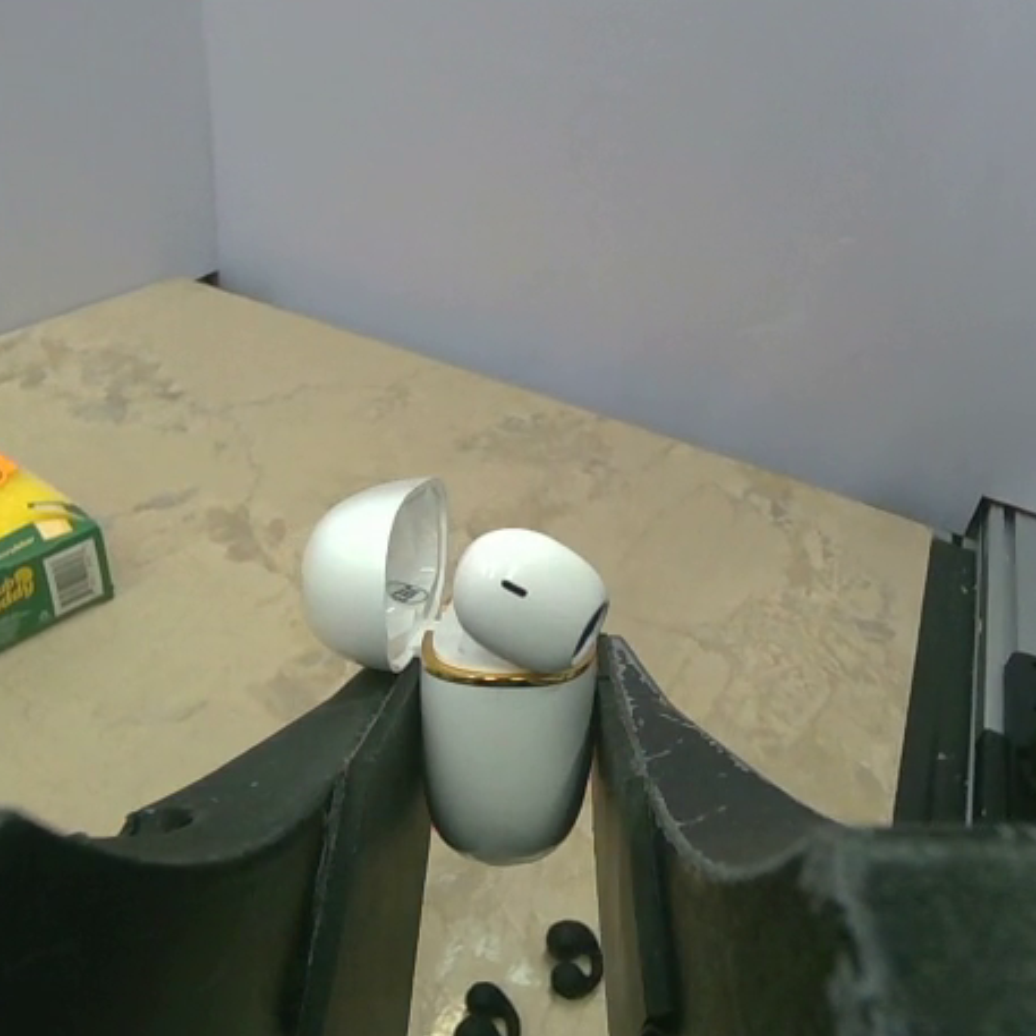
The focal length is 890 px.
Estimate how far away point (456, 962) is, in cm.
32.7
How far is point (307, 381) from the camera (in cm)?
68.7
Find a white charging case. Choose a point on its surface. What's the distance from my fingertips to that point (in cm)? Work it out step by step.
Where the fingertips would meet: at (514, 663), depth ≈ 14.8 cm
White charging case: at (506, 731), depth ≈ 10.4 cm
Ahead = object depth − fingertip depth = 10.4 − 14.8 = -4.4 cm
Right of the fingertips ≈ 0.2 cm
Down from the fingertips ≈ 0.1 cm
Total distance = √(ahead² + right² + down²) = √((-4.4)² + 0.2² + 0.1²) = 4.4 cm
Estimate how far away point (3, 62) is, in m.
0.612
